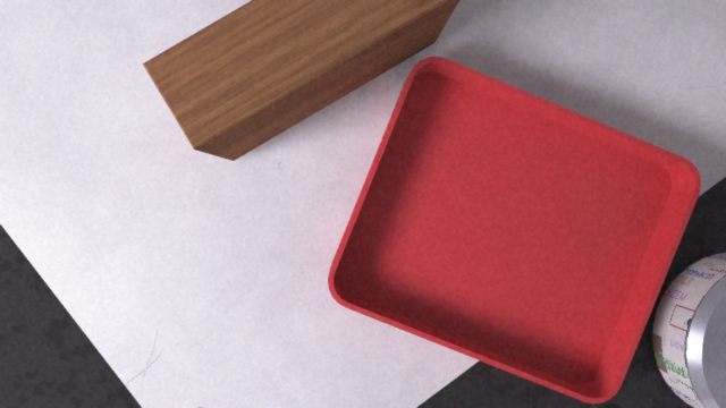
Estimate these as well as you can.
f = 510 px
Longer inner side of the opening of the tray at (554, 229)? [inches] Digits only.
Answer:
5.7
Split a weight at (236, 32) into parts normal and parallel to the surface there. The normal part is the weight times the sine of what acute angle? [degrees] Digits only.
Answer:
90
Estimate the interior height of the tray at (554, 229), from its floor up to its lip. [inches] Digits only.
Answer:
0.7
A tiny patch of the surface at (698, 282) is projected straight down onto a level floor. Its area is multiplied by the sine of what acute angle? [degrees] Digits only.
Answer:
0
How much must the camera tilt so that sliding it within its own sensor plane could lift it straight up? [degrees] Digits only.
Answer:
88
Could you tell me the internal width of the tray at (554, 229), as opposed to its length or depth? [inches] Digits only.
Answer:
4.7
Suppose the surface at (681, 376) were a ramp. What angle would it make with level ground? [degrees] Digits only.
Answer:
90
